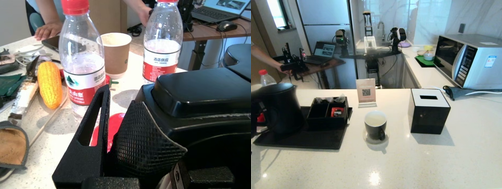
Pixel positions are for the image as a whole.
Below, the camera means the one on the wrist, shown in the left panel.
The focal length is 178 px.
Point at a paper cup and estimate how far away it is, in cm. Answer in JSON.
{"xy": [115, 54], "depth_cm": 39.7}
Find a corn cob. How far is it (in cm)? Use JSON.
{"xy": [49, 83], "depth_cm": 36.1}
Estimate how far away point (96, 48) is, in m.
0.237
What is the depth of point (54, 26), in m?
0.678
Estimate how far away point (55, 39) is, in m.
0.636
